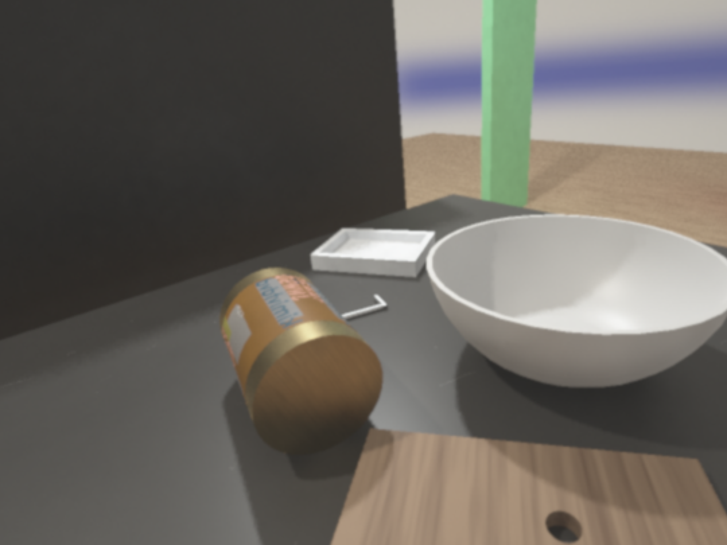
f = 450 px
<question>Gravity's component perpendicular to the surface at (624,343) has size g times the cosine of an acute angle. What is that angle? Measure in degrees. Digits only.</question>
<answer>77</answer>
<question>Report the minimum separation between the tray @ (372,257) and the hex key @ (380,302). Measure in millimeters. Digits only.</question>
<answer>45</answer>
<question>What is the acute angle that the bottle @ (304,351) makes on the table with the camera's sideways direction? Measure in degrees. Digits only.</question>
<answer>65</answer>
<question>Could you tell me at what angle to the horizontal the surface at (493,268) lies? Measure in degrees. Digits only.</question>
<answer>58</answer>
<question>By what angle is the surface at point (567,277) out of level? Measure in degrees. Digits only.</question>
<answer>49</answer>
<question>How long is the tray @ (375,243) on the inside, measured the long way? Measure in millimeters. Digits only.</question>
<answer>90</answer>
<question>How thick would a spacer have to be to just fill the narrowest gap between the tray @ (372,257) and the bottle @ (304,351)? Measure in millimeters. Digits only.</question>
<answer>96</answer>
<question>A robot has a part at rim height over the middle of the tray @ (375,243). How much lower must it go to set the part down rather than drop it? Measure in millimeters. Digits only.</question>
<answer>9</answer>
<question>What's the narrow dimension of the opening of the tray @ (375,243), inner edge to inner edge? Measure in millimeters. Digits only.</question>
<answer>63</answer>
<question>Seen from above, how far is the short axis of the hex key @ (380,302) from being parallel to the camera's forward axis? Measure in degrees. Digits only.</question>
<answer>21</answer>
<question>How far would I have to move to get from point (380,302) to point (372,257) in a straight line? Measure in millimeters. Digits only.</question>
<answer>65</answer>
